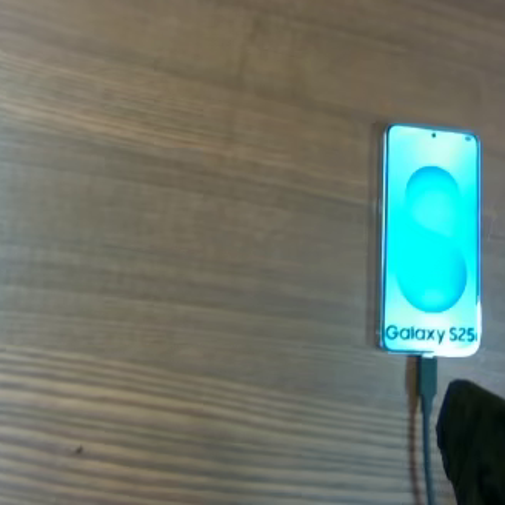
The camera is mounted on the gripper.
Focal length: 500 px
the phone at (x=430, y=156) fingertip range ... 28.6 cm
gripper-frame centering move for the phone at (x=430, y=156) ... right by 14.7 cm, down by 2.9 cm
